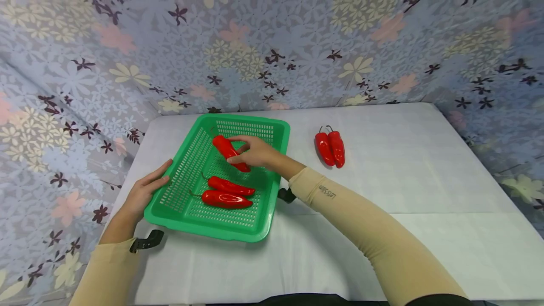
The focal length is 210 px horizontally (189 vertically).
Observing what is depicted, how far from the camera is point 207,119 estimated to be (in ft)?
1.942

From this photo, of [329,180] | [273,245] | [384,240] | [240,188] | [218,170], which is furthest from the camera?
[218,170]

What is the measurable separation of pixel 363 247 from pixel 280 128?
34.8 centimetres

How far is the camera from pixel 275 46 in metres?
0.489

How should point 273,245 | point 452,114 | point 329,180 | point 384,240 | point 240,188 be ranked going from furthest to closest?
1. point 452,114
2. point 240,188
3. point 273,245
4. point 329,180
5. point 384,240

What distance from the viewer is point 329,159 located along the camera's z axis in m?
0.567

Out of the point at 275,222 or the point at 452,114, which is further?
the point at 452,114

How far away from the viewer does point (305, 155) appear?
61.8 cm

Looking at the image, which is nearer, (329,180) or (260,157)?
(329,180)

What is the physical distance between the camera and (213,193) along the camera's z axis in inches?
20.02

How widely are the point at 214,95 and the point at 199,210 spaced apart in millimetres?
387

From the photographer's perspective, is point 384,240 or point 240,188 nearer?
point 384,240

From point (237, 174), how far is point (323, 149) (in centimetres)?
25.8

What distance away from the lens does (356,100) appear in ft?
2.319

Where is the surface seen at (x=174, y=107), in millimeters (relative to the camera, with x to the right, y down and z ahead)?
(-321, -175, 719)

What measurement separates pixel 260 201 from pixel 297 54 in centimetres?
42.1

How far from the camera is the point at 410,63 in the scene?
577 mm

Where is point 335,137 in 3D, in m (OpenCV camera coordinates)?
(0.209, -0.049, 0.617)

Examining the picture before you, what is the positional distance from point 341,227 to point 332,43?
44.4cm

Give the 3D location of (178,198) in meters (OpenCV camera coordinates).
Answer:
(-0.215, 0.124, 0.505)

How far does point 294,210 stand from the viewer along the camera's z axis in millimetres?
520

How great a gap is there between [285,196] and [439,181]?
423mm

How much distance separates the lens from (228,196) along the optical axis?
50.6 cm
